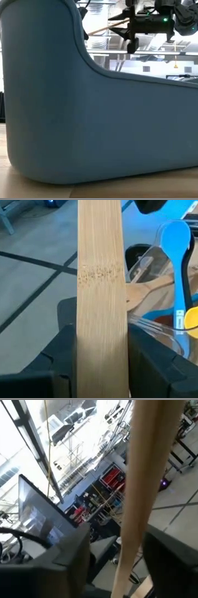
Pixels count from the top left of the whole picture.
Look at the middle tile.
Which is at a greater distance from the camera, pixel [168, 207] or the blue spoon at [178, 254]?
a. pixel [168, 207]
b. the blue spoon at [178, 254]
a.
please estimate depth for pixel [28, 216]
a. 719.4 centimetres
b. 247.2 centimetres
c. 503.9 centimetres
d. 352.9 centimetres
d.
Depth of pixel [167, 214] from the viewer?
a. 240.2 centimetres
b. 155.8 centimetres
a.
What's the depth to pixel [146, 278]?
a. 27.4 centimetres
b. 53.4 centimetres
b.
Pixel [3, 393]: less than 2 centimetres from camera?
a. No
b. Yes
a.
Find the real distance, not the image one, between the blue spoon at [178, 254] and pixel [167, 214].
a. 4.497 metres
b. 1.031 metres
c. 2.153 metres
c.
